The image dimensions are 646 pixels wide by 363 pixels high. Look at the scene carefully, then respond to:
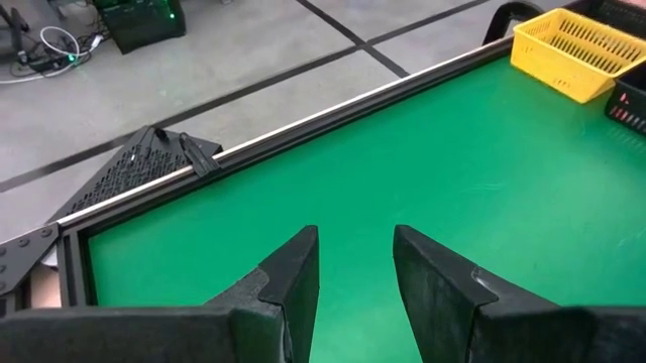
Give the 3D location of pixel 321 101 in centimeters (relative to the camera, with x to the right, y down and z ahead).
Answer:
(-2.9, -51.8, 202.7)

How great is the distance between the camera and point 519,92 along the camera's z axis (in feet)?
1.615

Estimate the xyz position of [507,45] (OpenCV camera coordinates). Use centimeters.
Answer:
(30.3, -23.3, 54.3)

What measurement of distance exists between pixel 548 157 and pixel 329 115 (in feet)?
0.942

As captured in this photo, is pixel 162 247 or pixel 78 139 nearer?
pixel 162 247

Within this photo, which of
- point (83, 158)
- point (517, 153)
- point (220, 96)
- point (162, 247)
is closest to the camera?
point (162, 247)

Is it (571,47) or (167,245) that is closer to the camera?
(167,245)

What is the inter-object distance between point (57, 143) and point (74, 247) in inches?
78.97

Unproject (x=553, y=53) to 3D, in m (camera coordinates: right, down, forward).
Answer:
(0.326, -0.188, 0.464)

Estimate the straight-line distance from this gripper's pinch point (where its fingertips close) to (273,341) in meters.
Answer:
0.061

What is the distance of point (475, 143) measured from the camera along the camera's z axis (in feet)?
1.417

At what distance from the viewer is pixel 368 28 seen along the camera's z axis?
2.614m

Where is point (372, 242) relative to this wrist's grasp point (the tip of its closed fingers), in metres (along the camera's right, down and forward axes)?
(0.040, 0.042, 0.241)

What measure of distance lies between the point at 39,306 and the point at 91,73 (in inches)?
103.36

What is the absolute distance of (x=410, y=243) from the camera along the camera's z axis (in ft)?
0.293

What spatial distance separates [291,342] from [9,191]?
7.375ft

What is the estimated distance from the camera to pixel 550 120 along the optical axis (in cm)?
45.4

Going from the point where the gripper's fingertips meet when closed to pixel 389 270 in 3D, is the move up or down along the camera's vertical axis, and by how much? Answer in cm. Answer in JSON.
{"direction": "down", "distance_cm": 6.7}

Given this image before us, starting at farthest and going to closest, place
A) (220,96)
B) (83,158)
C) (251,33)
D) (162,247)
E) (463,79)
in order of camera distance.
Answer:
(251,33) > (220,96) > (83,158) > (463,79) > (162,247)

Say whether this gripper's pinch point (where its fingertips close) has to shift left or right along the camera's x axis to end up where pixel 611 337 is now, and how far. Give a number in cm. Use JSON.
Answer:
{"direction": "right", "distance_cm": 2.1}

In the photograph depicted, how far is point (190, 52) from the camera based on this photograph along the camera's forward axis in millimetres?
2475

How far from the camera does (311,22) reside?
271.3 centimetres

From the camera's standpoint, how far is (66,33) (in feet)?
8.182

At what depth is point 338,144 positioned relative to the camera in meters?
0.437

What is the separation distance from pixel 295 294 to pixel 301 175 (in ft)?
1.126

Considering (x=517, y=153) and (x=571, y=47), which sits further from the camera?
(x=571, y=47)

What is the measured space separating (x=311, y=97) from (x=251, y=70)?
55.2 cm
